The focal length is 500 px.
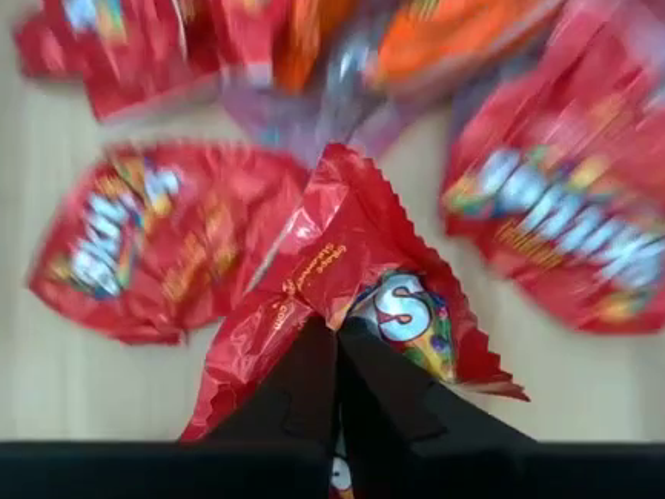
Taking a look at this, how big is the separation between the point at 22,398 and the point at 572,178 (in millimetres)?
174

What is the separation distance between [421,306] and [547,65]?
7.8cm

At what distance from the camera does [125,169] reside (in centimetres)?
14.1

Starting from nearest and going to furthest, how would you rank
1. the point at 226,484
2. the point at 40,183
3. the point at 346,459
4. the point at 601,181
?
the point at 226,484 → the point at 346,459 → the point at 601,181 → the point at 40,183

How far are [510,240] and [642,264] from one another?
0.033 m

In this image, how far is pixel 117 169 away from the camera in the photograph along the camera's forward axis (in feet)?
0.466

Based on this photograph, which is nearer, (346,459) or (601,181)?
(346,459)

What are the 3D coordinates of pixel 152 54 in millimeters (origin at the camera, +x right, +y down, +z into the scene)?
(-54, -58, 145)

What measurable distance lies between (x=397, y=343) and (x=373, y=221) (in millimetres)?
27

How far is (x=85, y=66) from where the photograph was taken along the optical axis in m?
0.152

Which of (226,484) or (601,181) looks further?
(601,181)

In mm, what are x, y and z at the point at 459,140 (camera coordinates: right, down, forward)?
(35, -30, 141)

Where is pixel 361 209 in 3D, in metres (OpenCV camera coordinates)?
(0.006, -0.009, 0.111)

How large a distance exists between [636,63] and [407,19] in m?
0.060

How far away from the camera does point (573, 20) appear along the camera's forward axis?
0.134m

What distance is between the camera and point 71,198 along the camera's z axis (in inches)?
5.76

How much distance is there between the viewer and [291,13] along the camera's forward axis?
0.139 m

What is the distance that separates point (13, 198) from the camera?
0.159 m

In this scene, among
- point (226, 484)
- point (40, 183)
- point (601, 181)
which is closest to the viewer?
point (226, 484)

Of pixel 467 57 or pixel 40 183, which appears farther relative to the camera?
pixel 40 183

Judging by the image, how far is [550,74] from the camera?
135 mm

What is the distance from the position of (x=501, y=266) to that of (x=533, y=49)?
5.9 centimetres

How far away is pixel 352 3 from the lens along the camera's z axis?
0.150 meters
